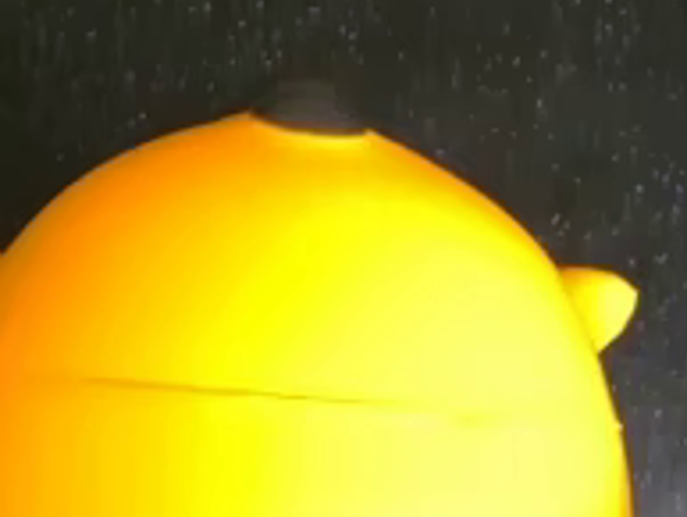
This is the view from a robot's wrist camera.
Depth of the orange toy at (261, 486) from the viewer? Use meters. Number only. 0.080
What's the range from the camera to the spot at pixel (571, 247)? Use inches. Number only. 8.5
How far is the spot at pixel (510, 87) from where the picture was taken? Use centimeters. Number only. 21.9
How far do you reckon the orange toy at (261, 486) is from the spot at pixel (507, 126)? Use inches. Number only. 5.8
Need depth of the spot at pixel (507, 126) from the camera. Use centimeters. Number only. 21.8
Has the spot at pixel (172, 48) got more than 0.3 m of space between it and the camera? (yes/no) no
